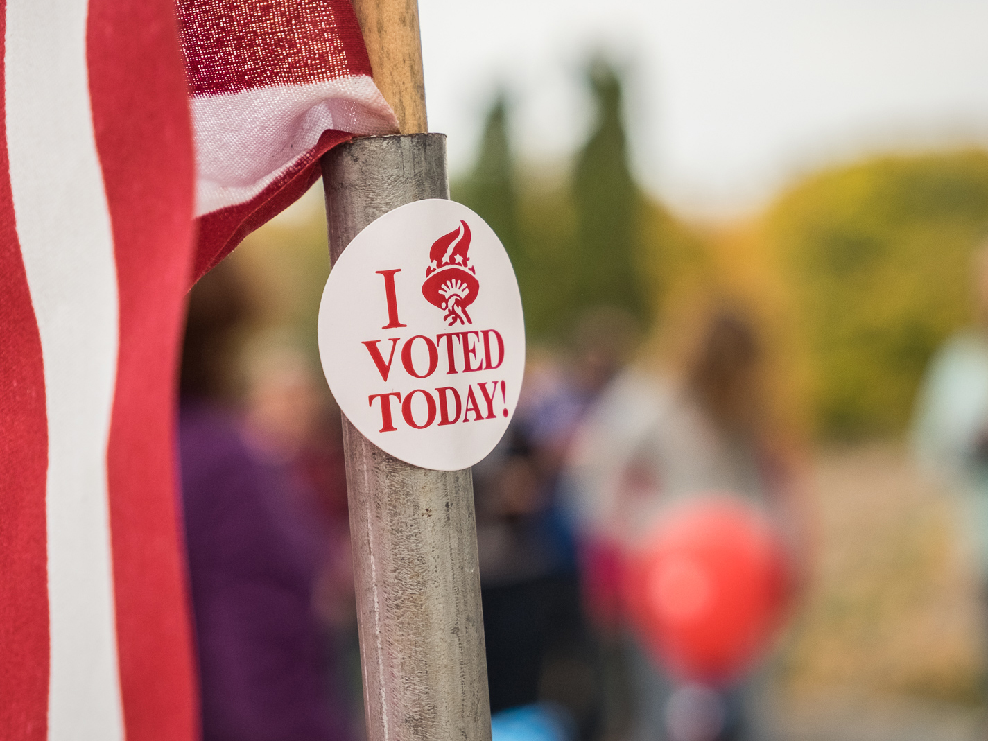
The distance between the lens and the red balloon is 2.1 meters.
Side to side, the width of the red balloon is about 0.2 meters.
